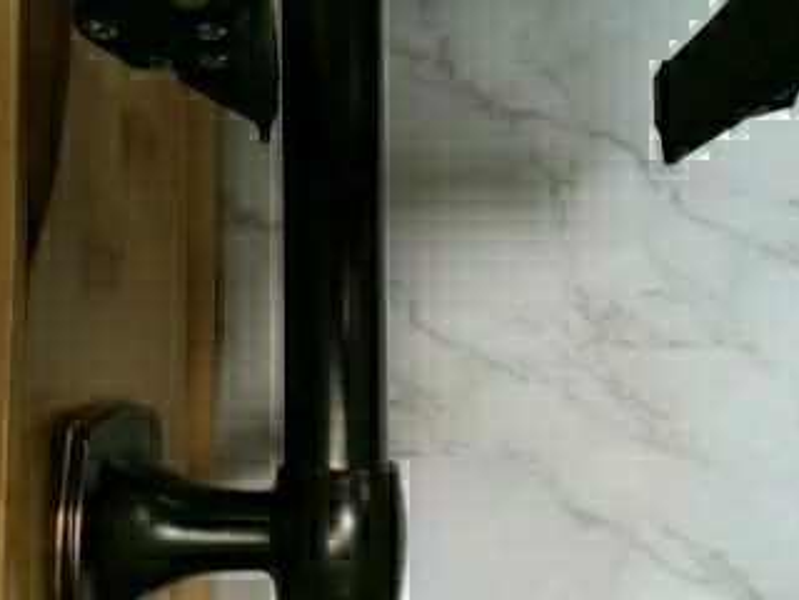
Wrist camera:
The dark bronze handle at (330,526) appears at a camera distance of 5.8 in.
